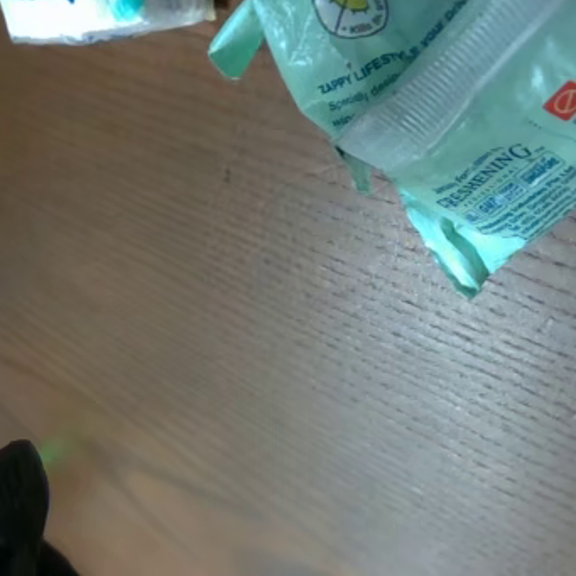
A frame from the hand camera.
Before grasping the teal pouch at (487, 80), what lateral and vertical alignment move is needed? Answer: 2.5 cm to the right and 6.4 cm up should do it.
Report the distance the teal pouch at (487, 80) lies ahead of the fingertips along the gripper's heading. Answer: Something like 0.6 cm.
